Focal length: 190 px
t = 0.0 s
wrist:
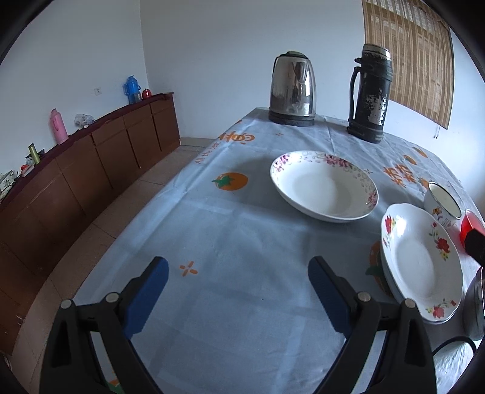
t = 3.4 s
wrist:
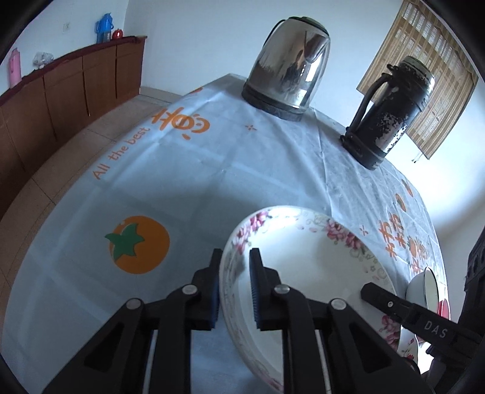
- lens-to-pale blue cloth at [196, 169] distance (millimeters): 204
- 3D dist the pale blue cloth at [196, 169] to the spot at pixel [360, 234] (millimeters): 243
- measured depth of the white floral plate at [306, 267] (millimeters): 161
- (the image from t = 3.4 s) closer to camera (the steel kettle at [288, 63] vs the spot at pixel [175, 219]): spot at pixel [175, 219]
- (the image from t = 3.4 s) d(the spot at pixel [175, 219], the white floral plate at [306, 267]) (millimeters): 129
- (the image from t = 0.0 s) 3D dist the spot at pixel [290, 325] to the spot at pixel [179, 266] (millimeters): 129
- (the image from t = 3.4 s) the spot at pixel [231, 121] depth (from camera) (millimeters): 287
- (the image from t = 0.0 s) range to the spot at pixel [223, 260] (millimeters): 195
